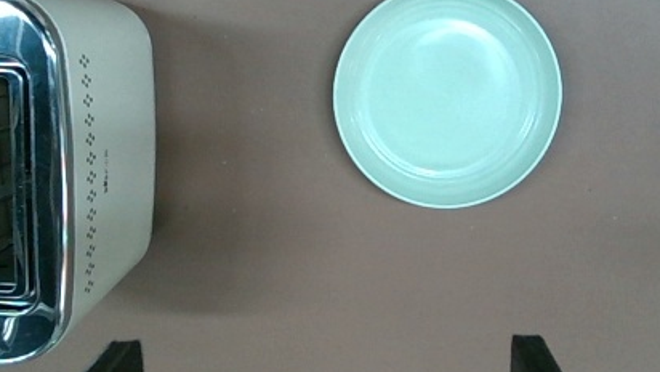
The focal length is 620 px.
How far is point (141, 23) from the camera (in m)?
0.53
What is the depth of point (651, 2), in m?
0.55
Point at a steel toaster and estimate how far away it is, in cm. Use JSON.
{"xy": [32, 79], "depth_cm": 37.5}
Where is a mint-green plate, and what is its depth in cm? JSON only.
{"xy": [449, 74], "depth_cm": 55.2}
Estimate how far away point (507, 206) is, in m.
0.58
